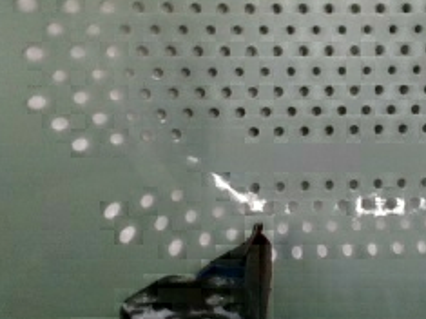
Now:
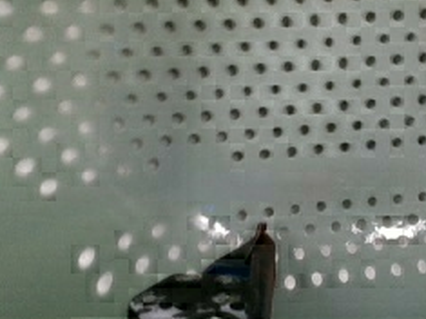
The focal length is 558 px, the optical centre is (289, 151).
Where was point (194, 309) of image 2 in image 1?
on the gripper
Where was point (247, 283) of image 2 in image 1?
on the gripper
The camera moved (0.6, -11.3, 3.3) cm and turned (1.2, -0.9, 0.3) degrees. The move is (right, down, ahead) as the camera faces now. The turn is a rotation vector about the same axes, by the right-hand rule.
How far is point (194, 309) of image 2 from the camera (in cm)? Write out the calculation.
Same point in image 1: it moves with the camera, so can't triangulate
Depth ≈ 11.2 cm
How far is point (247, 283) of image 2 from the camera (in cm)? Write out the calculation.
Same point in image 1: it moves with the camera, so can't triangulate
Depth ≈ 12.3 cm
